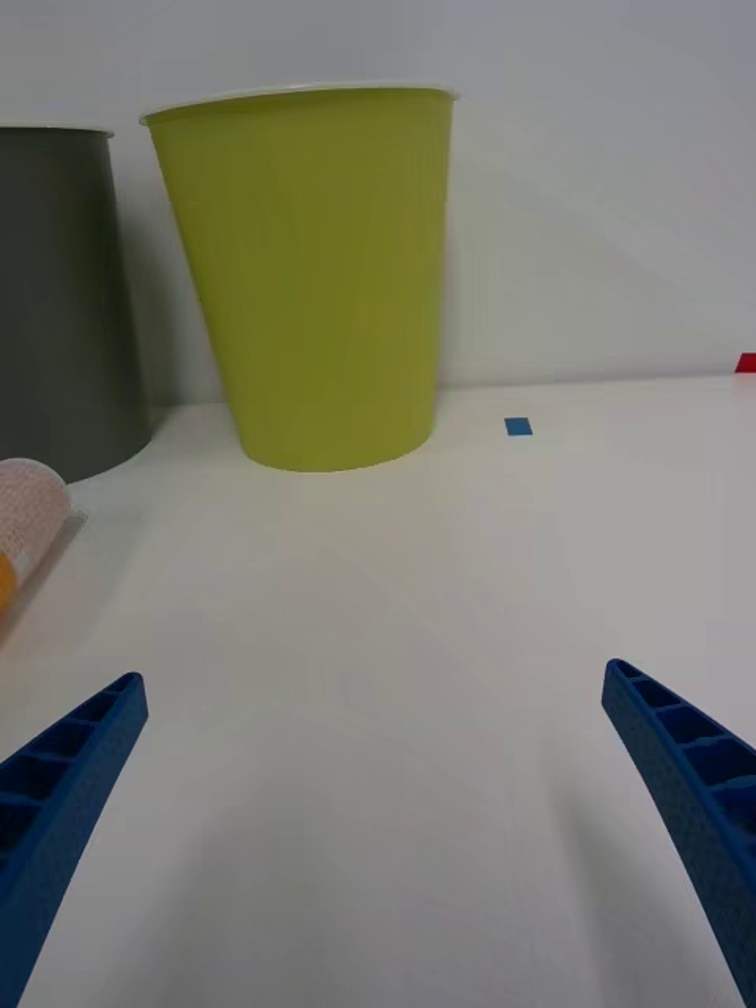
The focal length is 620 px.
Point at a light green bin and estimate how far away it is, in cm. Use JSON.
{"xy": [315, 276], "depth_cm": 37.1}
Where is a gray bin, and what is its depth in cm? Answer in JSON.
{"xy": [60, 301], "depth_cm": 40.5}
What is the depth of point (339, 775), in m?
0.221
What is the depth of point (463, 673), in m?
0.261
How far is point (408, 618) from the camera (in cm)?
29.6
